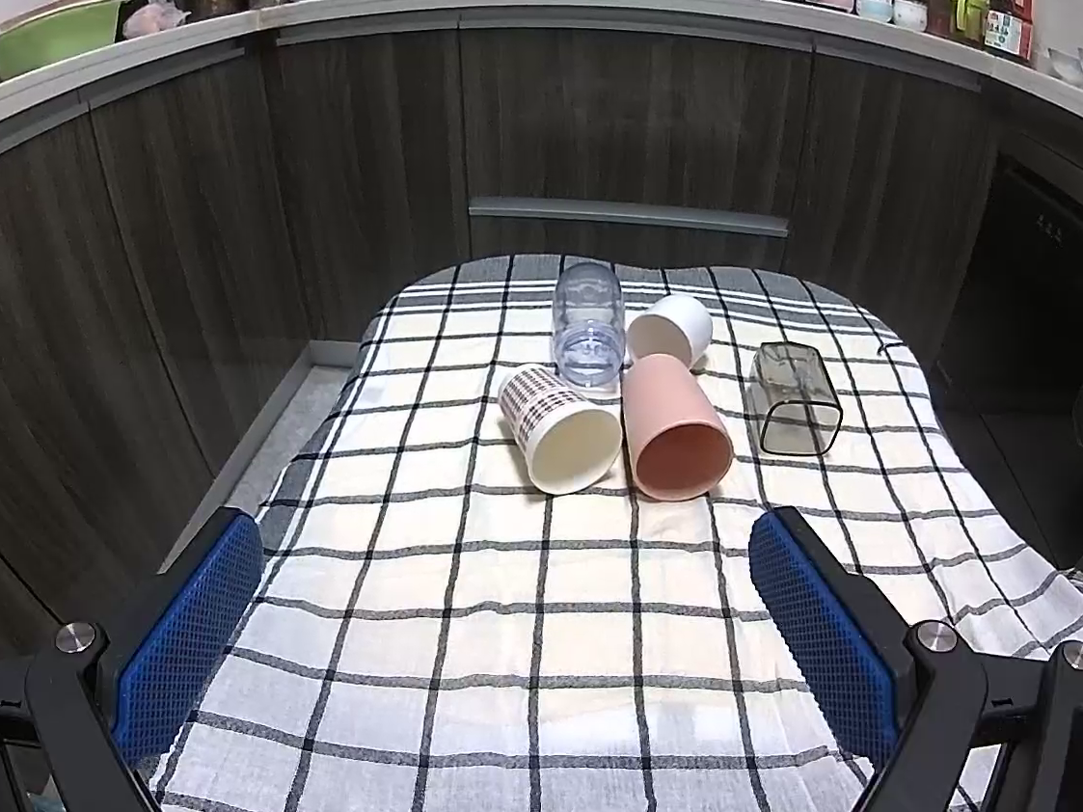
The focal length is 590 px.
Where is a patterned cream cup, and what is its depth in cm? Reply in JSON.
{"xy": [558, 429], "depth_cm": 40.8}
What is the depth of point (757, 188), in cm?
96.4
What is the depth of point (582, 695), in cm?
29.4
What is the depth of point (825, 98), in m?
0.84
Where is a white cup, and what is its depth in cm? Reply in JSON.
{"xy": [668, 330], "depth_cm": 51.1}
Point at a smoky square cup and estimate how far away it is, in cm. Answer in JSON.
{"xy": [794, 398], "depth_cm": 44.3}
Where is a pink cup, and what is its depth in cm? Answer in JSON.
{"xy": [673, 429], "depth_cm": 42.7}
